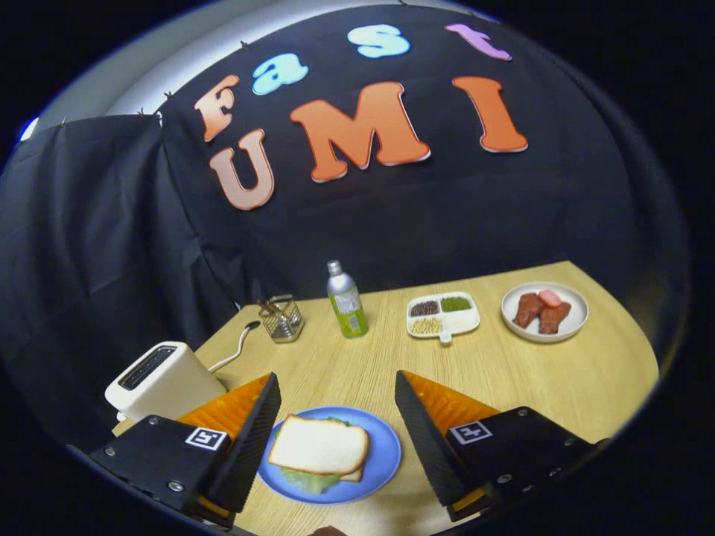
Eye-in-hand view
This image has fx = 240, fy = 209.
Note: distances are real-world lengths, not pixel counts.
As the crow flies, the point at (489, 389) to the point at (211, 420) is 392 mm.
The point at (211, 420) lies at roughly 70 mm from the camera.
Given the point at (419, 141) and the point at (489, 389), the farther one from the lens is the point at (419, 141).
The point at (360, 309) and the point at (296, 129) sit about 680 mm from each other.
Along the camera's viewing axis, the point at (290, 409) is 365 mm out.
